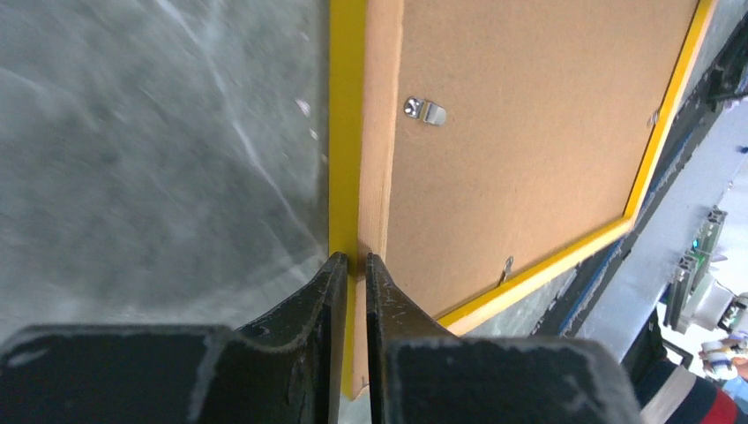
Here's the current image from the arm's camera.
does the gripper need to shift left to line up with the brown fibreboard backing
No
Left or right: where is the small metal clip at 422,109 relative to the jaws? Use a full sentence.
Aligning the TCP with the small metal clip at 422,109 requires a shift to the right.
gripper pushed 6 cm where it points... still short of the brown fibreboard backing?
Yes
Please estimate how far the small metal clip at 422,109 lies ahead of the gripper tips along its pointing axis. Use centimeters. Use a full sentence.
Along the gripper's pointing direction, the small metal clip at 422,109 lies ahead of the fingertips by 4.8 cm.
